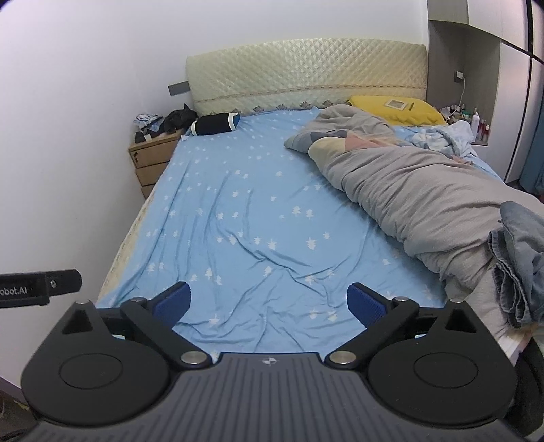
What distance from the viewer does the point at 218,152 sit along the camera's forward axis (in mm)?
1210

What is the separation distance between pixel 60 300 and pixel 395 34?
2.450m

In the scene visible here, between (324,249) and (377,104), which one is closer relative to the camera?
(324,249)

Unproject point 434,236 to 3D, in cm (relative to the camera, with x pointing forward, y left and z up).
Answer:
(45.9, -34.7, -3.3)

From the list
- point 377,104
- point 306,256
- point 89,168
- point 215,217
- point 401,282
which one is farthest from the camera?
point 377,104

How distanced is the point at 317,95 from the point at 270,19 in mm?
600

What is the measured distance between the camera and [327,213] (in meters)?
0.770

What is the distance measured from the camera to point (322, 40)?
125.0 cm

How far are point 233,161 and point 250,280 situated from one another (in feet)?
2.155

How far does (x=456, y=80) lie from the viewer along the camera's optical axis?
127.4 cm

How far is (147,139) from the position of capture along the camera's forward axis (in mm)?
1438

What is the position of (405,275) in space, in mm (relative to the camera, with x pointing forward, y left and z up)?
(559, -335, -136)

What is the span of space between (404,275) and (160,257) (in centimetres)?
69.4

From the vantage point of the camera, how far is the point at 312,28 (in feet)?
4.079

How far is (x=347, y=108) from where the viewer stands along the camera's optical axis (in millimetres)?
1225

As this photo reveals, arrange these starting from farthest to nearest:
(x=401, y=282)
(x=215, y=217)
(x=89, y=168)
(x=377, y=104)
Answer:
(x=377, y=104), (x=89, y=168), (x=215, y=217), (x=401, y=282)

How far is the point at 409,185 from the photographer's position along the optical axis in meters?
0.554

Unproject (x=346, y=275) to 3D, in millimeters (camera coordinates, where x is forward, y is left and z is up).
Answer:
(594, -185, -133)

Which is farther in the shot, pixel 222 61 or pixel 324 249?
pixel 222 61

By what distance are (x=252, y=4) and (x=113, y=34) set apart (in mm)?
917

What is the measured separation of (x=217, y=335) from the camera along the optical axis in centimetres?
51.4

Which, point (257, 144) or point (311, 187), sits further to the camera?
point (257, 144)

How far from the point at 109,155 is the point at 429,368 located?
1.608 meters
